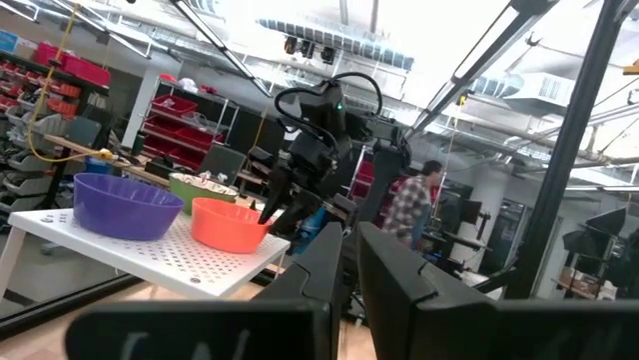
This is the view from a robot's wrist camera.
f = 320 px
Operator: Which horizontal direction in the frame leads the orange mini bowl @ (227, 229) to the blue bowl @ (127, 210)?
Robot: left
Operator: Does a 200 millimetres forward stroke of the gripper leave the fingertips short of the orange mini bowl @ (227, 229)? (Y/N)
Robot: Y
